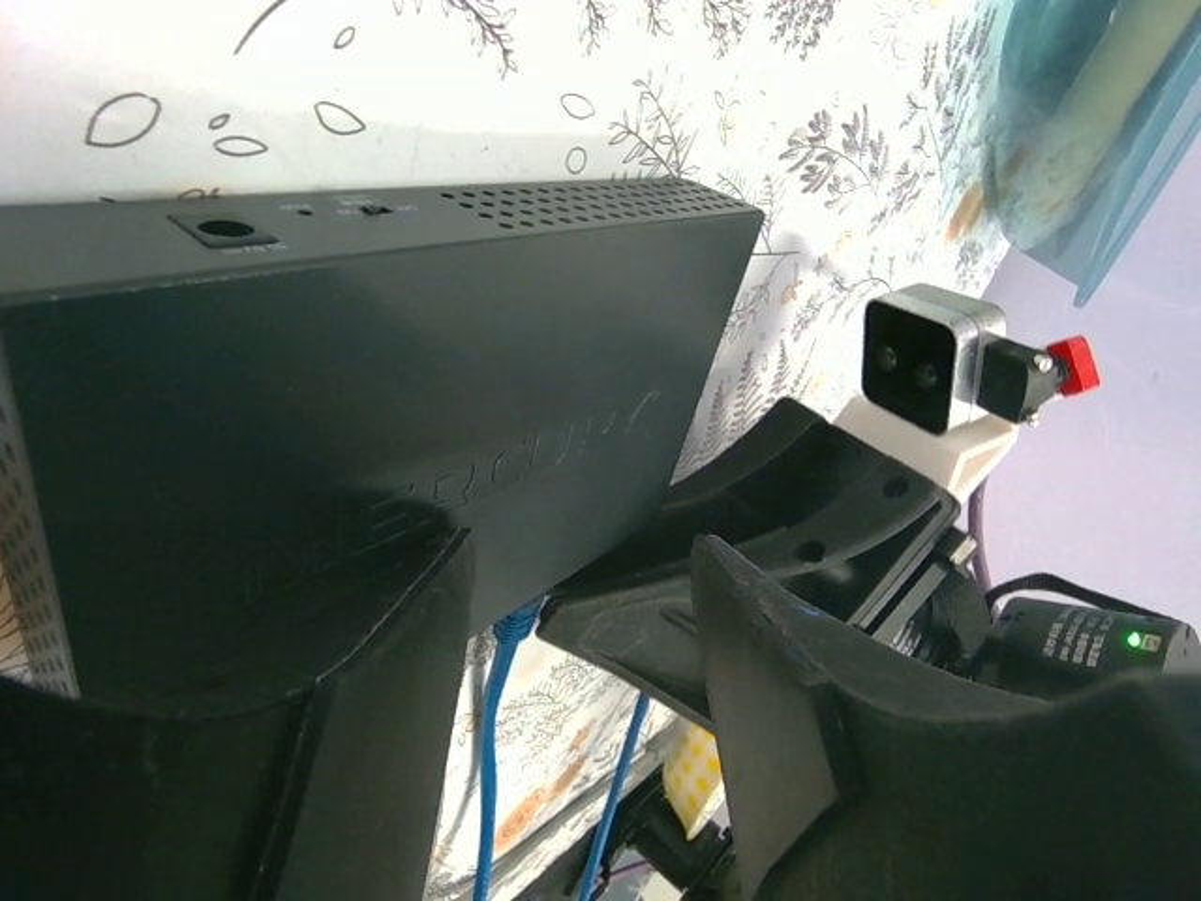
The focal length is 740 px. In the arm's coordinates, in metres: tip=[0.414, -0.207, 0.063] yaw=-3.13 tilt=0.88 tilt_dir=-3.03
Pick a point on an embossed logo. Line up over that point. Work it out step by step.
Embossed logo: at (507, 470)
Where the gripper would land: (510, 500)
Offset right in the image ≈ 0.000 m
Offset up in the image ≈ 0.010 m
Image right, in the arm's axes = (cos(yaw), sin(yaw)) = (cos(-3.13), sin(-3.13)) = (-1.000, -0.012)
Image up, in the arm's axes = (-sin(yaw), cos(yaw)) = (0.012, -1.000)
Move = offset right * image right + offset up * image up = 0.000 * (-1.000, -0.012) + 0.010 * (0.012, -1.000) = (0.000, -0.010) m
Target = tip + move = (0.414, -0.207) + (0.000, -0.010) = (0.414, -0.217) m
Length of the move = sqrt(0.000^2 + (-0.010)^2) = 0.010 m
Already lined up (within 0.02 m)? 0.010 < 0.02, so yes
